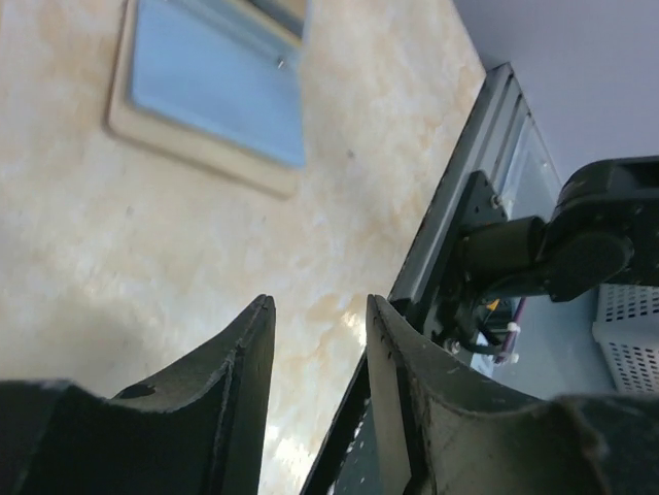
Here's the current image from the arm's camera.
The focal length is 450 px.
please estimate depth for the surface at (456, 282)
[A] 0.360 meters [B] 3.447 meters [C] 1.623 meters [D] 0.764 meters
[A]
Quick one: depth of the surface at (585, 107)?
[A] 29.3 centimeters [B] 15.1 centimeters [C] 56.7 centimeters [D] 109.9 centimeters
[C]
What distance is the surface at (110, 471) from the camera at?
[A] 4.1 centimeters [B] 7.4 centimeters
[A]
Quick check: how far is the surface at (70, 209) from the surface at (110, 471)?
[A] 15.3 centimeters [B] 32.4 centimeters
[A]
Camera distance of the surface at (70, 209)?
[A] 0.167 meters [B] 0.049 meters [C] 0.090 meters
[A]
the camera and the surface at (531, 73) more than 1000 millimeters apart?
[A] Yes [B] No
[B]
